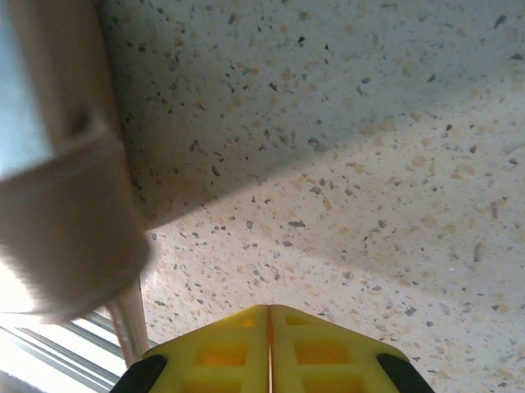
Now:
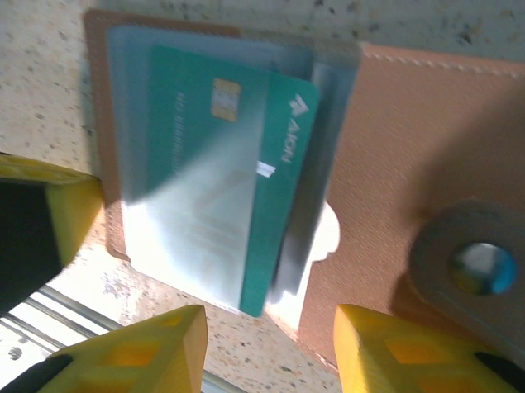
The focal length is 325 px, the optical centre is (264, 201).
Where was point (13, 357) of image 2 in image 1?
out of view
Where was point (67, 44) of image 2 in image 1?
out of view
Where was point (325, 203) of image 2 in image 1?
moved
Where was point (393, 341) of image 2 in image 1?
on the gripper
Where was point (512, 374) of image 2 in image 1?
on the gripper
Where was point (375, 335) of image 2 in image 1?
on the gripper
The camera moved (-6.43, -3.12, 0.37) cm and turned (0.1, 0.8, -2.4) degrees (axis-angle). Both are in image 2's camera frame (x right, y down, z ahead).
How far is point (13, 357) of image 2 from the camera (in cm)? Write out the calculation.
In image 1: out of view, so can't triangulate
Depth by eye ≈ 24.8 cm
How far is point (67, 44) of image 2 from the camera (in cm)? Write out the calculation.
In image 1: out of view, so can't triangulate
Depth by eye ≈ 12.6 cm
